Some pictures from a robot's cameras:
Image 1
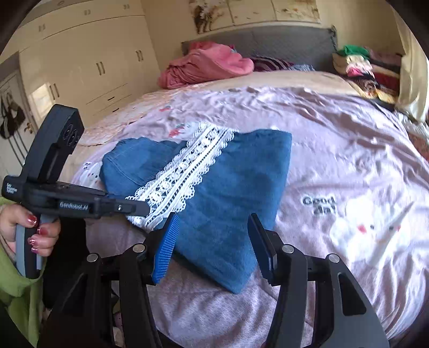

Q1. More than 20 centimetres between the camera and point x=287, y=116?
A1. Yes

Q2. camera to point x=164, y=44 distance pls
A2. 205.9 centimetres

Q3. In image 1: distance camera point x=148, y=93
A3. 148.2 centimetres

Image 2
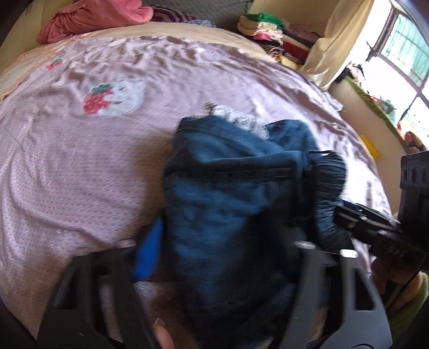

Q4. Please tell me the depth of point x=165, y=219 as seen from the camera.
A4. 10.3 centimetres

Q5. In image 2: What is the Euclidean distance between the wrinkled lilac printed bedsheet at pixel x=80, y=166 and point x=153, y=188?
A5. 7.2 centimetres

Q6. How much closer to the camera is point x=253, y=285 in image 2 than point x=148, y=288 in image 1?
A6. 6.8 centimetres

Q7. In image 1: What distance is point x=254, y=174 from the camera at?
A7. 19.6 centimetres

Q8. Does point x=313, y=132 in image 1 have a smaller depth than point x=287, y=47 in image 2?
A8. Yes

